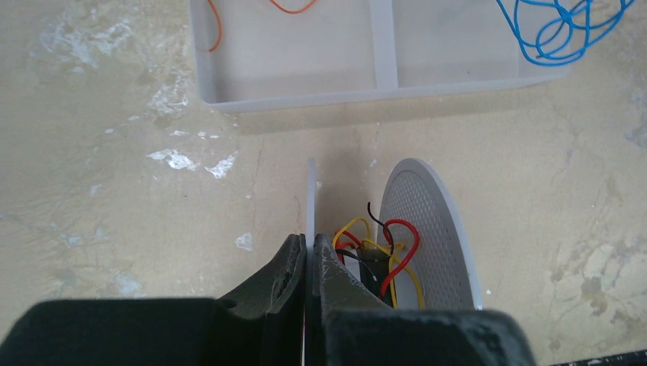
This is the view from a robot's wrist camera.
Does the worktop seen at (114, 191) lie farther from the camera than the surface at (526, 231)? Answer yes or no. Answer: No
